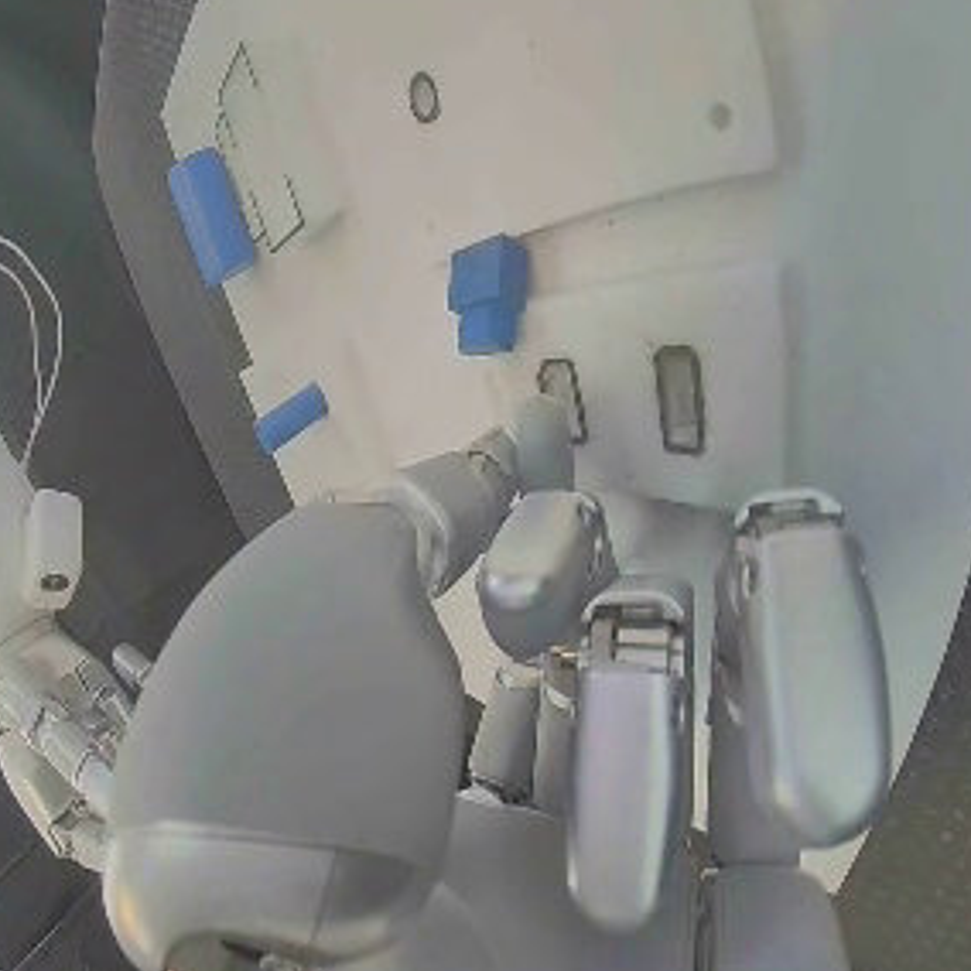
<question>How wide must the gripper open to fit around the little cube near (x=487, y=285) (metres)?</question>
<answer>0.023 m.</answer>
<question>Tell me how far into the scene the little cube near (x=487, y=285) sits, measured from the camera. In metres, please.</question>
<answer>0.124 m.</answer>
